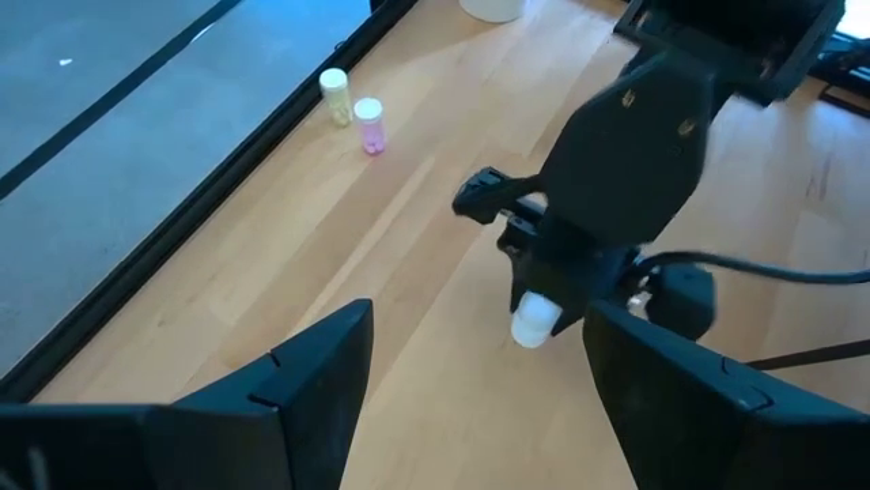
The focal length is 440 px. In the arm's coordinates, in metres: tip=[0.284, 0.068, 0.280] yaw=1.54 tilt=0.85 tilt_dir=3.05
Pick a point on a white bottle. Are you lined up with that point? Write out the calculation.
White bottle: at (536, 315)
Going straight down, the gripper lands at: (429, 438)
Offset right in the image ~ 0.078 m
Offset up in the image ~ 0.082 m
Image right, in the arm's axes = (cos(yaw), sin(yaw)) = (cos(1.54), sin(1.54)) = (0.031, 1.000)
Image up, in the arm's axes = (-sin(yaw), cos(yaw)) = (-1.000, 0.031)
Move = offset right * image right + offset up * image up = 0.078 * (0.031, 1.000) + 0.082 * (-1.000, 0.031) = (-0.080, 0.081) m
Goal = tip + move = (0.284, 0.068) + (-0.080, 0.081) = (0.204, 0.149) m
Distance to move = sqrt((-0.080)**2 + 0.081**2) = 0.114 m
Lined up (within 0.02 m)? 0.114 >= 0.02, so no
